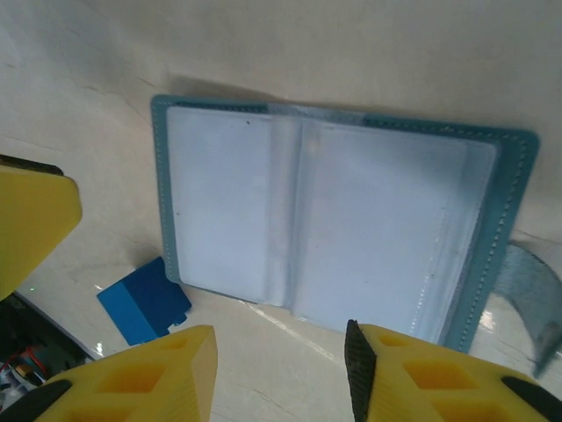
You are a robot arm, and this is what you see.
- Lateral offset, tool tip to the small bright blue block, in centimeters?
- 7.8 centimeters to the left
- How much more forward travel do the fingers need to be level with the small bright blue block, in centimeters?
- around 8.5 centimeters
